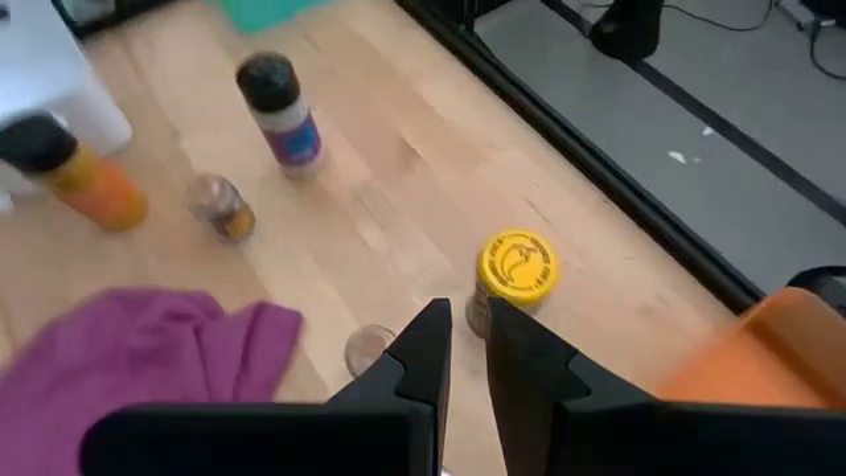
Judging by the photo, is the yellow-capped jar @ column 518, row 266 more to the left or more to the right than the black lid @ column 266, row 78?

right

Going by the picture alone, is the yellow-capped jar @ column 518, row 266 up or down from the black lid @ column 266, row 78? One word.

down

